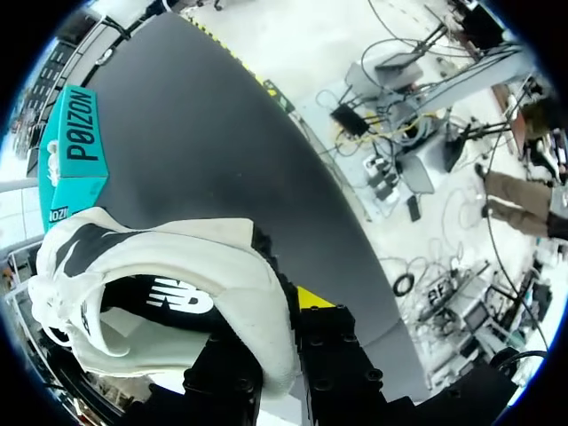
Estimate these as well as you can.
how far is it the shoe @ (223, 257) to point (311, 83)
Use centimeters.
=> Approximately 123.6 centimetres.
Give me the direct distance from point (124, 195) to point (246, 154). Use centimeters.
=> Approximately 30.0 centimetres.
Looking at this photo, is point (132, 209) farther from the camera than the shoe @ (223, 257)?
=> Yep.
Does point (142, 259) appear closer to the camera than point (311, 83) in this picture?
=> Yep.
